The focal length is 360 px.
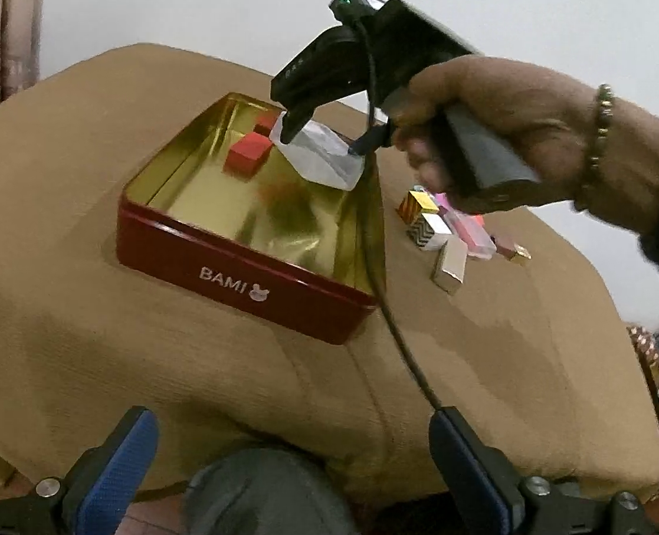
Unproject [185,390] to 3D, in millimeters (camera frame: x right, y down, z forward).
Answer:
(-78, 66, 179)

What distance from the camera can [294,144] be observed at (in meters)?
0.322

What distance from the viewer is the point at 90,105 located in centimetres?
32.2

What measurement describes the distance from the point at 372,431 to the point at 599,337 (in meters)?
0.512

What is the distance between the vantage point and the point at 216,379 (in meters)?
0.188

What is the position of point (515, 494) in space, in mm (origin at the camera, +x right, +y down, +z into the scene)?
(43, 48, 62)

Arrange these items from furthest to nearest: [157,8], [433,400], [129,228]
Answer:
[157,8] → [433,400] → [129,228]

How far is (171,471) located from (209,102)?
41.4 centimetres

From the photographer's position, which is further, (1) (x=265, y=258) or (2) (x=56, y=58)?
(2) (x=56, y=58)

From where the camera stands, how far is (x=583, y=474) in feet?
0.922

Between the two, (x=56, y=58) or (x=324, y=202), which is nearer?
(x=324, y=202)

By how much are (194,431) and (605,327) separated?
68.3 centimetres

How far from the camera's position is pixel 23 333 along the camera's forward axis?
0.516ft

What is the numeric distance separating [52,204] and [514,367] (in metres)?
0.424

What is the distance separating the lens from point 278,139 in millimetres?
328

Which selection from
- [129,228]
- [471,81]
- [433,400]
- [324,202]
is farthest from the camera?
[324,202]

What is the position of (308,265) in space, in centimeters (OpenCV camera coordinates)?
(-1.6, -0.2, 28.2)

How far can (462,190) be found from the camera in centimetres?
16.8

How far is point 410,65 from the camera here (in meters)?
0.205

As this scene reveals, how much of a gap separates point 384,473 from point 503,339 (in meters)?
0.191

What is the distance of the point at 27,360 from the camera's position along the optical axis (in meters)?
0.165

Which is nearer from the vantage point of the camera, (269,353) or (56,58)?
(269,353)

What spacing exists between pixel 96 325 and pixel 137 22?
2.200ft
